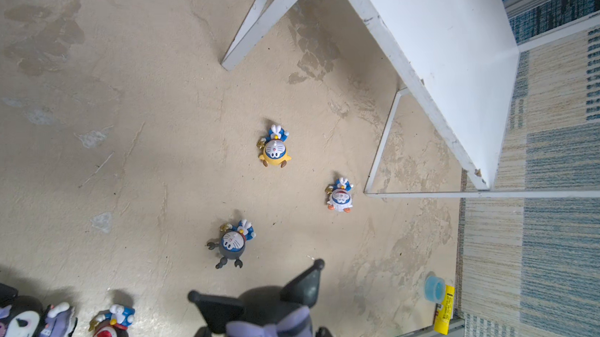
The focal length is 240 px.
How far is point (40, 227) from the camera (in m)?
0.198
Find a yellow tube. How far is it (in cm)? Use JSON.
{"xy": [445, 307], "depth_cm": 53.0}
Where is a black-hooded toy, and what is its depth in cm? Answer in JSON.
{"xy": [264, 320], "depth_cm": 8.8}
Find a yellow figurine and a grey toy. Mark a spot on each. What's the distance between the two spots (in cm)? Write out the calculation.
Yellow figurine: at (273, 155), depth ≈ 28.6 cm
Grey toy: at (235, 236), depth ≈ 26.1 cm
Gap across the image ≈ 9.6 cm
Depth gap = 28.6 − 26.1 = 2.5 cm
Straight-line distance = √(gap across the image² + depth gap²) = √(9.6² + 2.5²) = 9.9 cm
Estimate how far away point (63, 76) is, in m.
0.205
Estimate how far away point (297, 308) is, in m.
0.093
